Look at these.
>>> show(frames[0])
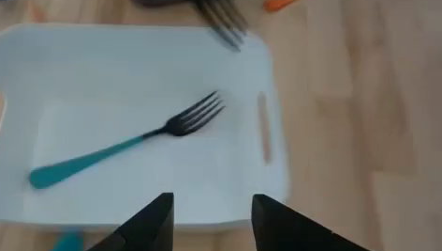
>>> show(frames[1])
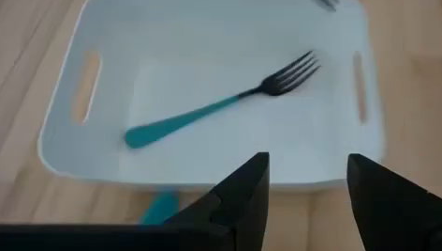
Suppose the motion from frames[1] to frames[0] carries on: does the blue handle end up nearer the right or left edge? left
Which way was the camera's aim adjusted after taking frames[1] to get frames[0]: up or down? up
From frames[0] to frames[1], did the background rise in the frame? yes
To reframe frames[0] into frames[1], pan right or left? left
